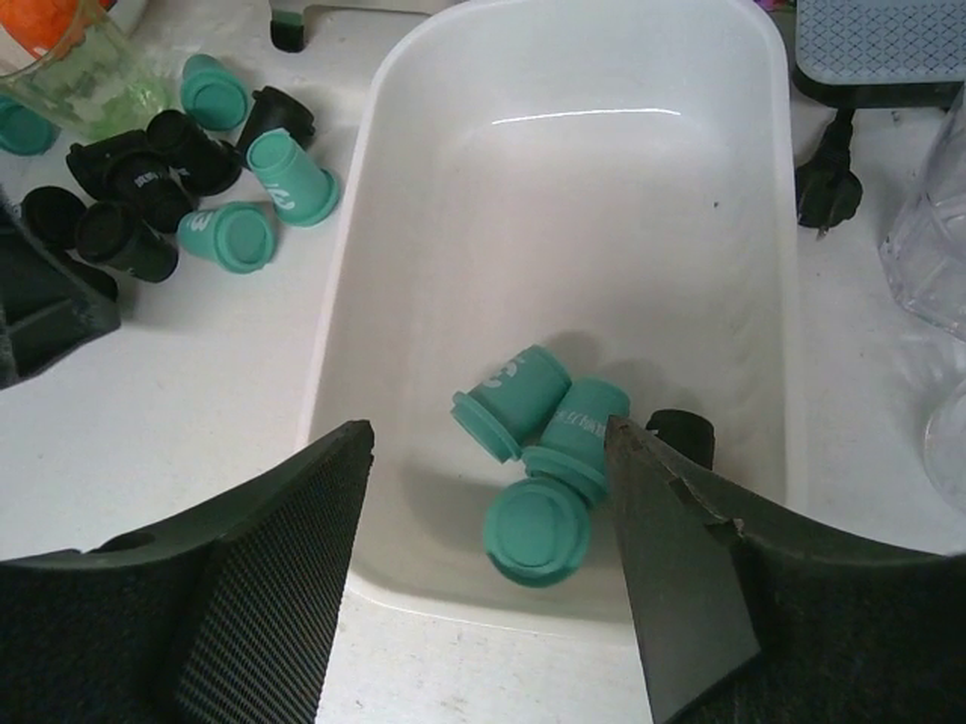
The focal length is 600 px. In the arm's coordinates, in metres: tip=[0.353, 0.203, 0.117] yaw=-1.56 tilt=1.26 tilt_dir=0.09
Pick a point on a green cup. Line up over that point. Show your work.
Green cup: pixel (504, 411)
Going straight down, the gripper lands at: (518, 480)
Error right in the picture ≈ -0.007 m
Error up in the picture ≈ 0.029 m
Picture right, in the arm's axes = (cos(yaw), sin(yaw)) = (cos(-1.56), sin(-1.56)) = (0.011, -1.000)
Picture up, in the arm's axes = (-sin(yaw), cos(yaw)) = (1.000, 0.011)
Move = error right × picture right + error up × picture up = -0.007 × (0.011, -1.000) + 0.029 × (1.000, 0.011) = (0.029, 0.007) m
Goal = tip + move = (0.353, 0.203) + (0.029, 0.007) = (0.382, 0.210) m
Length of the move = √(0.029² + 0.007²) = 0.030 m
Lined up before the move (within 0.02 m)? 0.030 ≥ 0.02, so no
